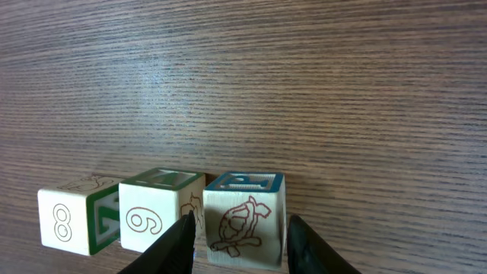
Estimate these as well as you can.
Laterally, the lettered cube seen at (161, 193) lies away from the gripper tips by 3.2cm to the left.
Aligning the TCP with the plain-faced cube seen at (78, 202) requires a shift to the left.
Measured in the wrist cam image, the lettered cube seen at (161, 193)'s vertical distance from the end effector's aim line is 0.9cm up.
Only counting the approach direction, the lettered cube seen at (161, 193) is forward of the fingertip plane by 0.9cm.
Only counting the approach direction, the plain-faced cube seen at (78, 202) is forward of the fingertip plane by 1.7cm.
